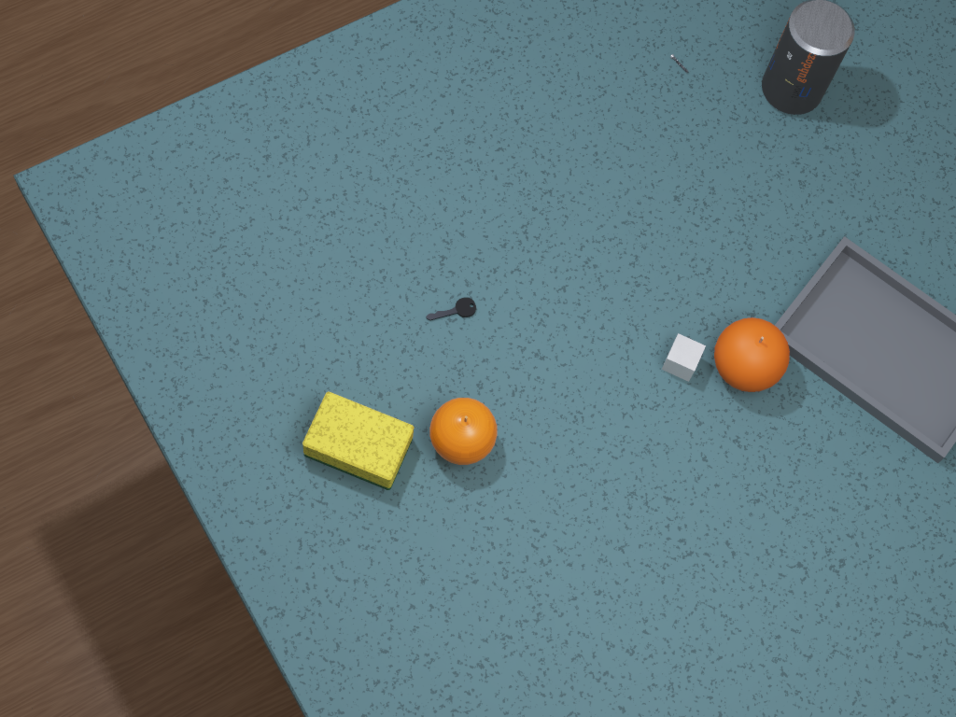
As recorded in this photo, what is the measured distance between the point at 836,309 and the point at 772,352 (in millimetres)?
128

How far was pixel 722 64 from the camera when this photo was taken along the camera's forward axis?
1.669 metres

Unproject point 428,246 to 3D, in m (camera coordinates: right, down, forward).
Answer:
(-0.050, -0.112, 1.566)

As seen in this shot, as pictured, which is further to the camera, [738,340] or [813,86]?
[813,86]

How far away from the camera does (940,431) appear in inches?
60.18

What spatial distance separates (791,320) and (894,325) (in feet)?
0.344

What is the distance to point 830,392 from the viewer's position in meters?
1.539

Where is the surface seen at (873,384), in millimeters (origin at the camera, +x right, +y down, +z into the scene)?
(388, 25, 1542)

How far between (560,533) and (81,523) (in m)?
1.053

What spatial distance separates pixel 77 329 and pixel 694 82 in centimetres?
114.7

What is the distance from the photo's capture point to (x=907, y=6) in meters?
1.714

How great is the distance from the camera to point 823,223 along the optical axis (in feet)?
5.273

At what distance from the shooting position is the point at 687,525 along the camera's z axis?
1.478m

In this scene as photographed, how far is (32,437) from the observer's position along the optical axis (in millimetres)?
2330

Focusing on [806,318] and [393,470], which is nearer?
[393,470]

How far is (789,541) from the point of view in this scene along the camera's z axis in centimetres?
148.0

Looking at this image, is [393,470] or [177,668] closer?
[393,470]
